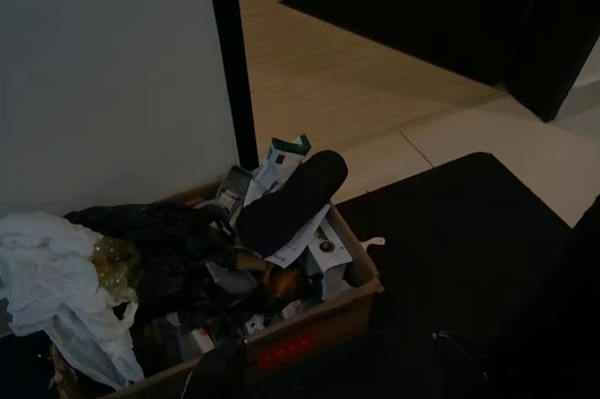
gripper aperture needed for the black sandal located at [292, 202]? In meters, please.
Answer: Around 0.070 m across.
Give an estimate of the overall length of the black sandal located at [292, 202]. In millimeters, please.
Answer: It measures roughly 203 mm.
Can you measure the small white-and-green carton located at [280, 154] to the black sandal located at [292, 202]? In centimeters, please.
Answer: My estimate is 7.3 cm.
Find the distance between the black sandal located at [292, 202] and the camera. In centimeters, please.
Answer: Somewhere near 70.7 cm.
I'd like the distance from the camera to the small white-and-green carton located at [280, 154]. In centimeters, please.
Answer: Maybe 69.6 cm.
